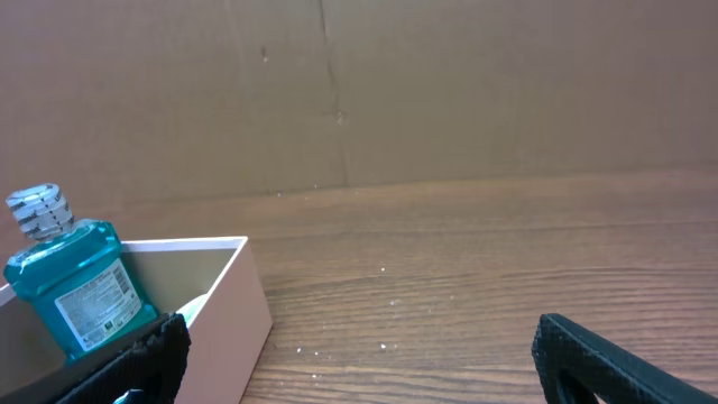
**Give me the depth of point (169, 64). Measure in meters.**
Maybe 0.577m.

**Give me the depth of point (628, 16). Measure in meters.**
Maybe 0.481m.

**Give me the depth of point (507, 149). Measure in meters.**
Maybe 0.581m.

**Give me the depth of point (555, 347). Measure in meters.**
Maybe 0.085m.

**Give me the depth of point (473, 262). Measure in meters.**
Maybe 0.410m.

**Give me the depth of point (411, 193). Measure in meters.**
Maybe 0.589m.

